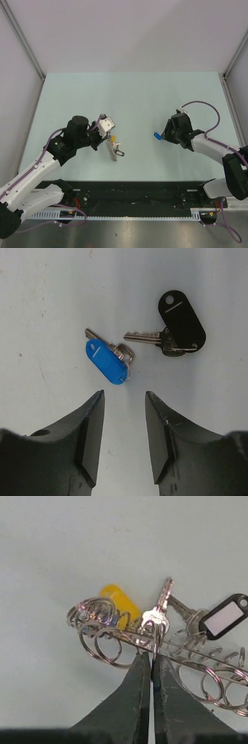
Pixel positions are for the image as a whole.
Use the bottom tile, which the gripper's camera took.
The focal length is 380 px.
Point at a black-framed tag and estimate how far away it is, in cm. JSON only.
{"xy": [225, 616], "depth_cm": 30.3}
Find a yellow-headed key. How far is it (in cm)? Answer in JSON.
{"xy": [117, 599], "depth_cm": 31.3}
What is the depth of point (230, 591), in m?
0.306
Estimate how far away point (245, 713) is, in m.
0.300
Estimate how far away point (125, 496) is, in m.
0.329
